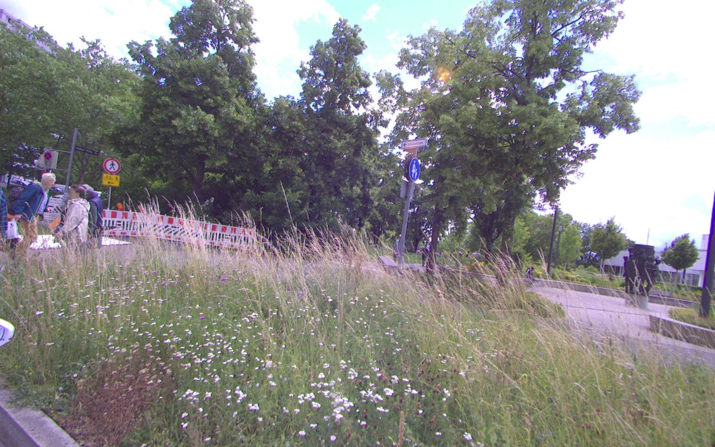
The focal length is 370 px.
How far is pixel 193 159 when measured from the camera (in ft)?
65.5

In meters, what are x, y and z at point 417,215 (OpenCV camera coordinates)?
(7.91, -2.39, 50.01)

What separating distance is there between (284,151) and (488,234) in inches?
709

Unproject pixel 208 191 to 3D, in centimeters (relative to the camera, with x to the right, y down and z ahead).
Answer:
(-813, -218, 1980)

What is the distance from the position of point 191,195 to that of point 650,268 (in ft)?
81.0

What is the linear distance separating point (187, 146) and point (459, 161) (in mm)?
11727

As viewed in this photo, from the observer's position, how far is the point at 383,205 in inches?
1569

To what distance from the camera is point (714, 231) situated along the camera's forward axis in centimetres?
1034

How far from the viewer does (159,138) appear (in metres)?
15.7

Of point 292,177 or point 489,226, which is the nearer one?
point 292,177

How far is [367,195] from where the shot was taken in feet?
66.6

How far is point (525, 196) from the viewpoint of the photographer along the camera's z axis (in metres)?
11.5

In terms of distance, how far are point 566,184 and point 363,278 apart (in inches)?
421

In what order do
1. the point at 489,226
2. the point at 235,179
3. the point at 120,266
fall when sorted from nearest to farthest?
the point at 120,266 < the point at 235,179 < the point at 489,226

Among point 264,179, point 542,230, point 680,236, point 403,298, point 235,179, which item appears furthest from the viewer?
point 542,230

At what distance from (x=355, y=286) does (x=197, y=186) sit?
50.6 ft

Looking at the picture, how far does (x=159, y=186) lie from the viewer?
22.4m

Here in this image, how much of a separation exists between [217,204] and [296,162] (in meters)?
6.39

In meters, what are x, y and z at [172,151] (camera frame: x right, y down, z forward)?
(-7.97, -3.37, 15.74)

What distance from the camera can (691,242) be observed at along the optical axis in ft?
102

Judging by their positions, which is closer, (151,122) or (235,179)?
(151,122)

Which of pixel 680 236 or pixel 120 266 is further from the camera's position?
pixel 680 236

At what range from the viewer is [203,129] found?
15.0 metres
